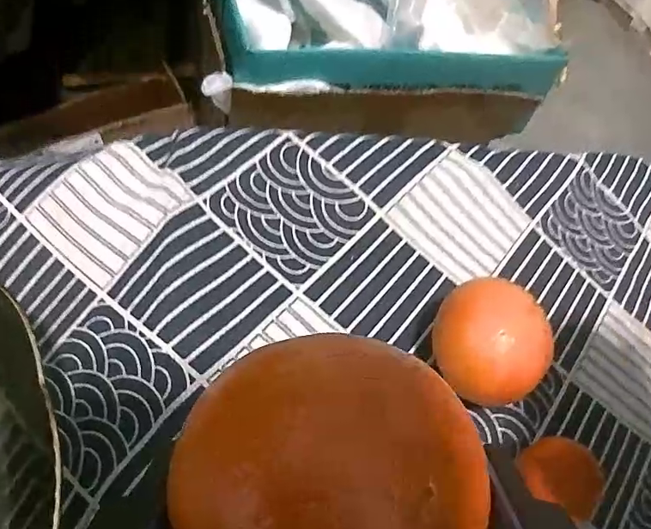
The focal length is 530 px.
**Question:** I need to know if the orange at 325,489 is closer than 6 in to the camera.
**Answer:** Yes.

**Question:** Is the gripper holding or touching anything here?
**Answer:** Can't tell; no clear grip visible

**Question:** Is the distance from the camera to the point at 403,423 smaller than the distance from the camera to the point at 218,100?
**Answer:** Yes.

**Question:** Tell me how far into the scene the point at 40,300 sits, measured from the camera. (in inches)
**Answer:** Measured from the camera, the point at 40,300 is 9.5 in away.

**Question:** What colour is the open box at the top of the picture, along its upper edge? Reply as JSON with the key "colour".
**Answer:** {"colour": "teal"}

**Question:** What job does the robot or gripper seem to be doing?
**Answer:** Possibly picking up round fruit

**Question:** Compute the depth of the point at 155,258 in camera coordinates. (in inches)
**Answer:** Looking through the camera, the point at 155,258 is about 10.0 in away.

